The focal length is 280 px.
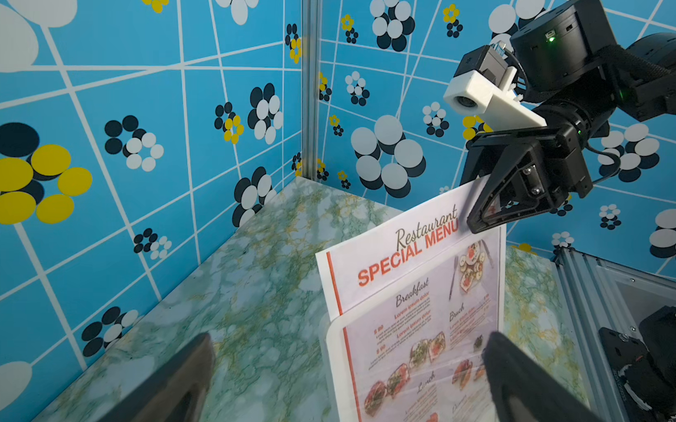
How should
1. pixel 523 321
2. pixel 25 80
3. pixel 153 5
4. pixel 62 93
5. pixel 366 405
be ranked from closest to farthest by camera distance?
pixel 366 405, pixel 25 80, pixel 62 93, pixel 153 5, pixel 523 321

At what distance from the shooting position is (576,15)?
0.757 ft

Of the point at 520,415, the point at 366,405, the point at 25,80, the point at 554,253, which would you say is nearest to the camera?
the point at 520,415

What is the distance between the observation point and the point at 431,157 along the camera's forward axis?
70.1 cm

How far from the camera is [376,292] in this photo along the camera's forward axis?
0.679 ft

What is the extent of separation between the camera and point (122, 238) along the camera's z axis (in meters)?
0.415

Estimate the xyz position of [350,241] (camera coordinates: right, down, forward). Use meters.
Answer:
(0.009, 0.018, 0.183)

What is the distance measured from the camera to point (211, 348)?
10.2cm

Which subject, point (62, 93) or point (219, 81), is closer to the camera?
point (62, 93)

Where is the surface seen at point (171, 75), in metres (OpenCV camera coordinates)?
(-0.242, -0.186, 0.395)

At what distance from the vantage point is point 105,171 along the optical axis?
1.185 ft

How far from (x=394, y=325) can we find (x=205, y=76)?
44.9cm

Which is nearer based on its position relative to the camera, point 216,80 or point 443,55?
point 216,80

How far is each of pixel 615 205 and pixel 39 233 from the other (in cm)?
100.9

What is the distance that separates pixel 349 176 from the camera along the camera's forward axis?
0.830 meters

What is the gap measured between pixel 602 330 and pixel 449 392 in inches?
17.89

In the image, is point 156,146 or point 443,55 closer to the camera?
point 156,146

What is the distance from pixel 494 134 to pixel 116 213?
49.0cm

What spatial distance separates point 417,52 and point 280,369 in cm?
63.4

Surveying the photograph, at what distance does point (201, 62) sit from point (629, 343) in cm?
88.2

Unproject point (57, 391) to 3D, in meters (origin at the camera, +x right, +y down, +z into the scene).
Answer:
(-0.380, 0.228, 0.402)

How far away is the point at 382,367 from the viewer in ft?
0.741

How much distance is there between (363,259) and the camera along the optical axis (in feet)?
0.631
